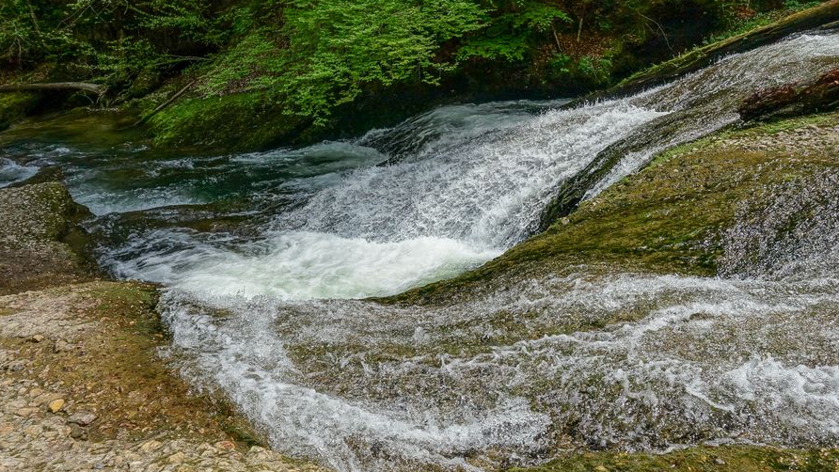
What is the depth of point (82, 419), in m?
3.299
